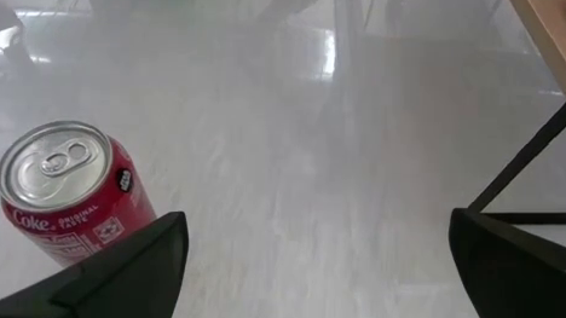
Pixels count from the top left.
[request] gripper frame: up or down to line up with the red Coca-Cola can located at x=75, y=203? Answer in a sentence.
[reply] Shift down.
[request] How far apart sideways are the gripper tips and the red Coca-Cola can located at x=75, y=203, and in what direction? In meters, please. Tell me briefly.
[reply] Roughly 0.109 m left.
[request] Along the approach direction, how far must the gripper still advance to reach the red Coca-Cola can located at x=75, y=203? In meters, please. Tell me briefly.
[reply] 0.072 m.
